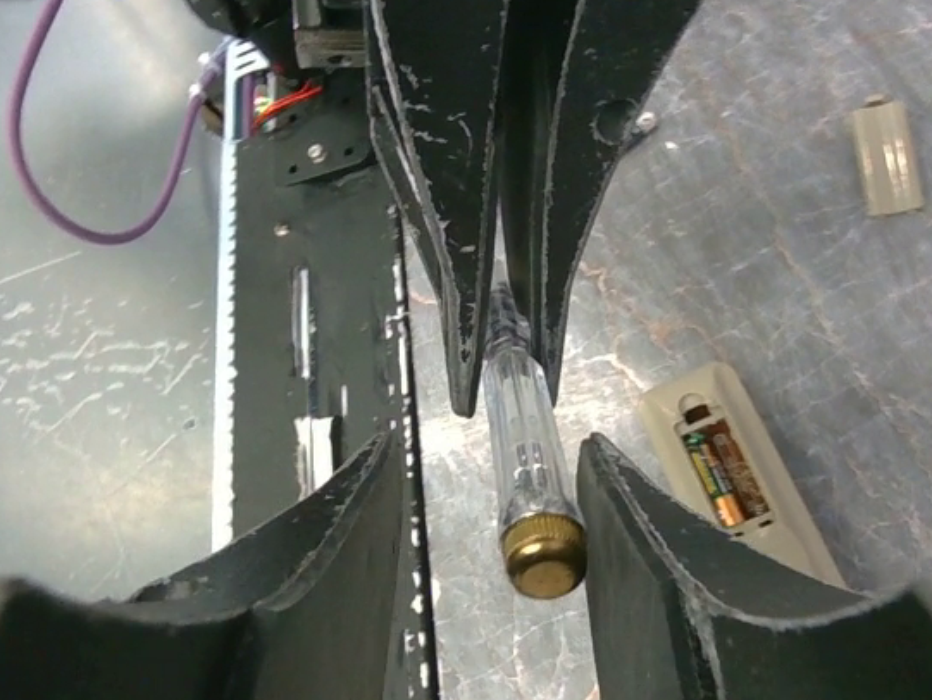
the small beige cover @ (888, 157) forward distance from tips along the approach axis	221 millimetres.
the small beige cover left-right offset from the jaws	Right by 190 millimetres.
